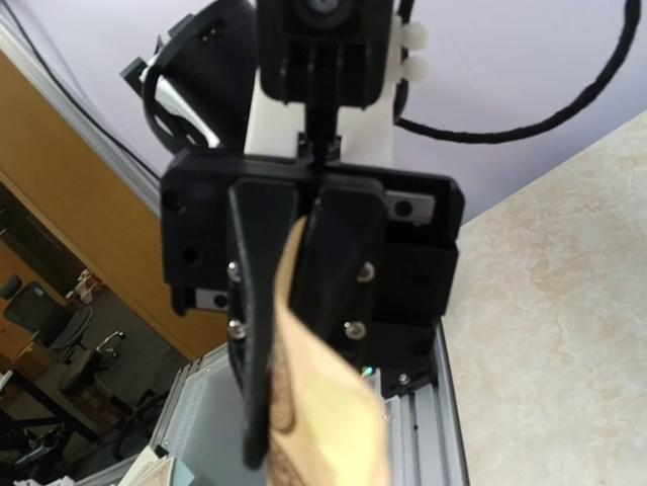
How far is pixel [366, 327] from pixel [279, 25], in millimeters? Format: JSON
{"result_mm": 94}
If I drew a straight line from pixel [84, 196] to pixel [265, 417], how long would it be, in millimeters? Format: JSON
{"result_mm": 1580}
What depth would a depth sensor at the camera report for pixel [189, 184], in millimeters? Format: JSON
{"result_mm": 157}
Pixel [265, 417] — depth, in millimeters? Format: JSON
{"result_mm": 100}
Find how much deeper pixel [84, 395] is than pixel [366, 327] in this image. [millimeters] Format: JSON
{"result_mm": 2882}
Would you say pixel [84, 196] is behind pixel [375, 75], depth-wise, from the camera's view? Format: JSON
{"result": true}
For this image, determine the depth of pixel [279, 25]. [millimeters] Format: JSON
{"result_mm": 126}
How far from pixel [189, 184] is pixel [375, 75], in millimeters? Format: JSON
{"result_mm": 66}
